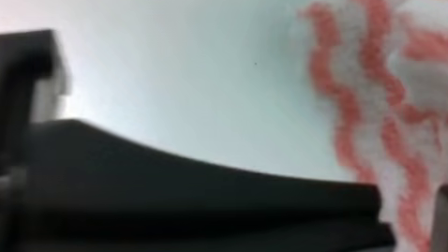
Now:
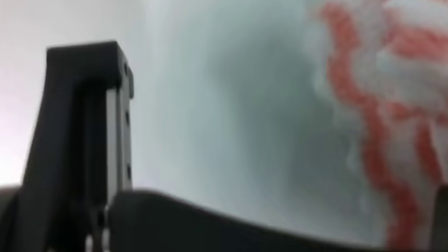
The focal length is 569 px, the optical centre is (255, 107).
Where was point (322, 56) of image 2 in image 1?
[299, 59]
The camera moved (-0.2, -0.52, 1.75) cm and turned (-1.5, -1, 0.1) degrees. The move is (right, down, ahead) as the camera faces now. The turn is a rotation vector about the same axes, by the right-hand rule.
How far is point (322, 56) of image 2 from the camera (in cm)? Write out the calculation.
Match in image 1: (299, 59)
Lens distortion: small
Without the rotation = (299, 59) rotated by (1.5, 1, -0.1) degrees = (309, 44)
Shift in x = 309 − 322 = -13 px
Pixels from centre = 309 − 255 = 54 px
Depth = (focal length × move right − pixels from centre × move ahead) / shift = (569 × (-0.2) − 54 × 1.75) / (-13) = (-113.8 − 94.5) / (-13) = -208.3 / (-13) = 16.0 cm
